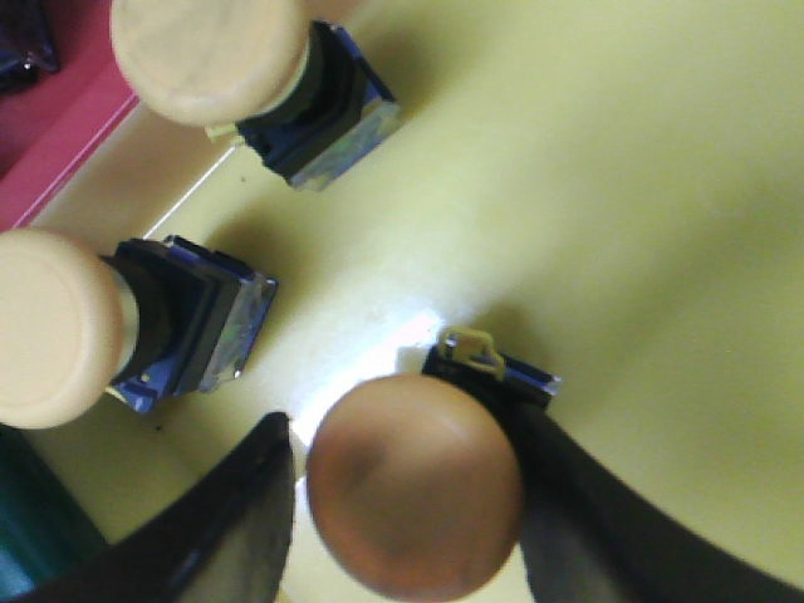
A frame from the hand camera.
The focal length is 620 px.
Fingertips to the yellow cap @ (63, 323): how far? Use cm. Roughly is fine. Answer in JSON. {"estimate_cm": 7}
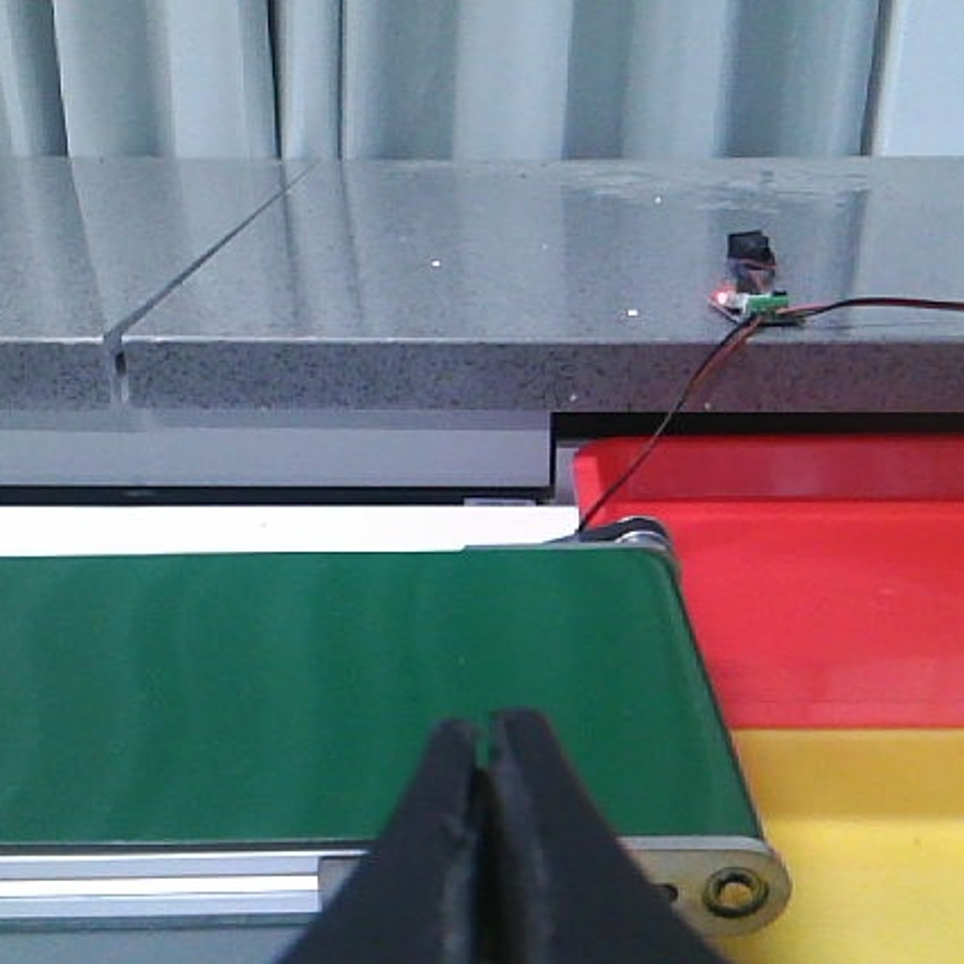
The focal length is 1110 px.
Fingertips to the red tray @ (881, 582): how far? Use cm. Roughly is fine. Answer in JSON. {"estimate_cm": 44}
